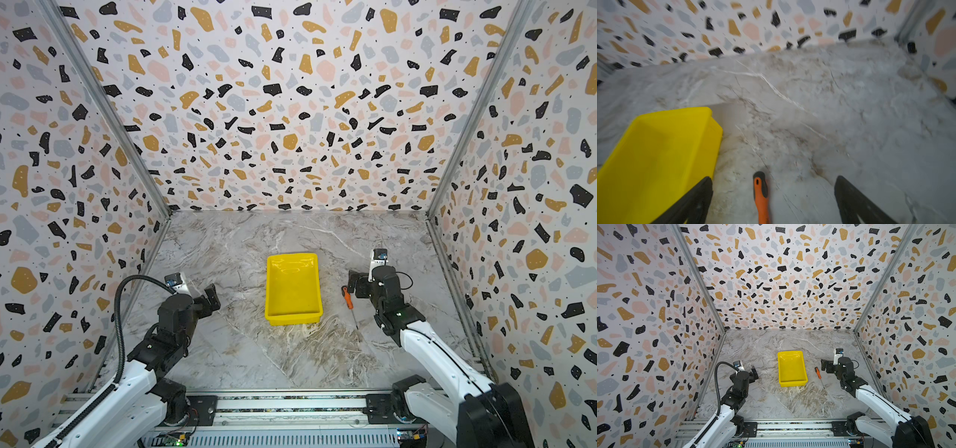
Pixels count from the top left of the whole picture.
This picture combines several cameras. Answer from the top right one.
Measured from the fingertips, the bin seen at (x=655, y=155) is 34.0 centimetres away.
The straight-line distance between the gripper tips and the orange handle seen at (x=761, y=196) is 13.5 centimetres.
